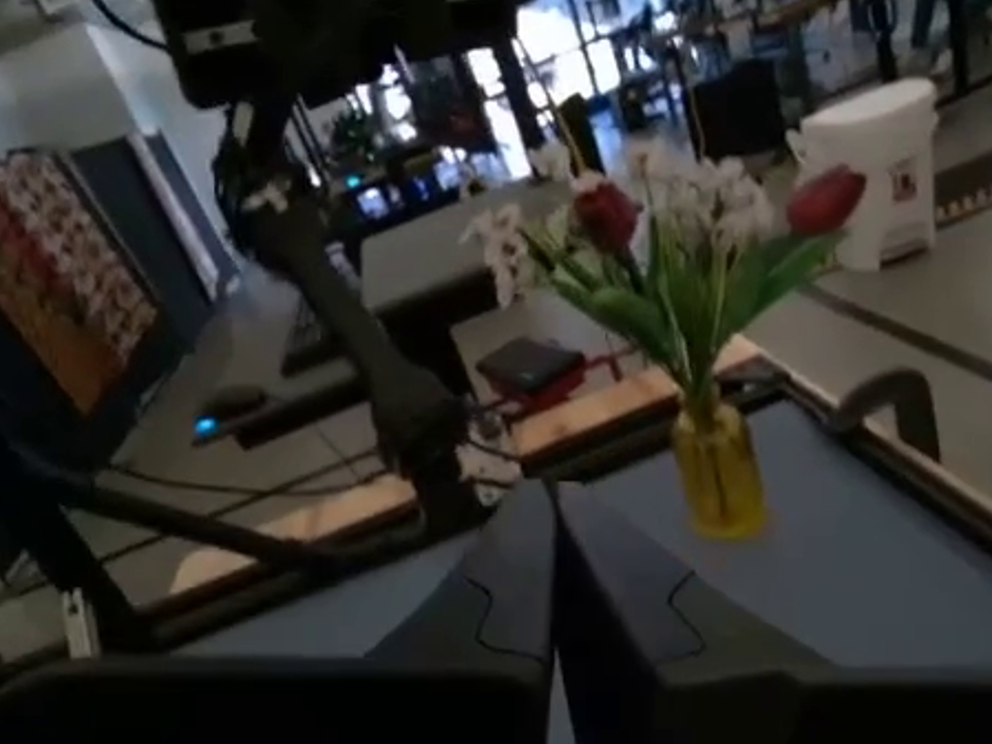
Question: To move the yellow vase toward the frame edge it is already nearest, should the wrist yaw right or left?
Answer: Left.

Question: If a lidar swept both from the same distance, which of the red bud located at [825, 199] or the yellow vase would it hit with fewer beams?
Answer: The red bud.

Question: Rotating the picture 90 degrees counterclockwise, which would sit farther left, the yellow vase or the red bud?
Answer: The red bud.

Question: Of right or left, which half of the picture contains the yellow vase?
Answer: Right.

